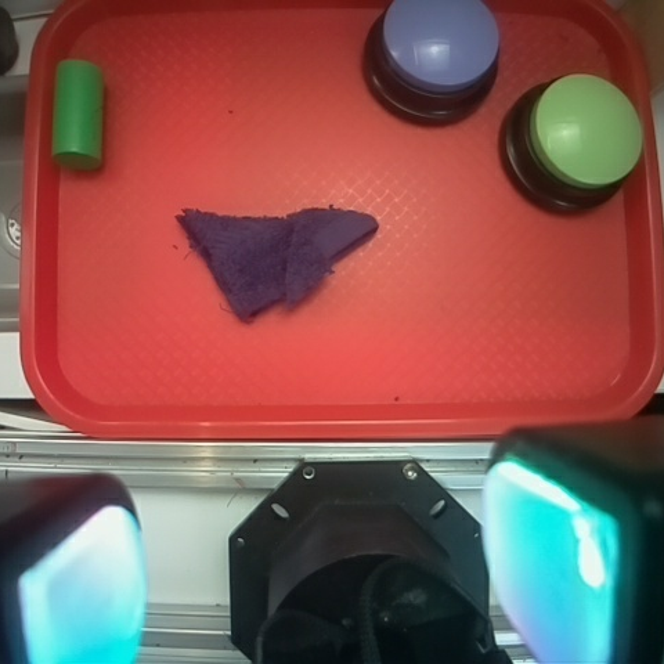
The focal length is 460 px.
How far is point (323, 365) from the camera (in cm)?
30.9
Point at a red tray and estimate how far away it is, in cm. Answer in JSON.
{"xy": [342, 374], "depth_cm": 30.9}
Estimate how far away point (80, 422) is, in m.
0.296
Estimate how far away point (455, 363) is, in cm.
31.0
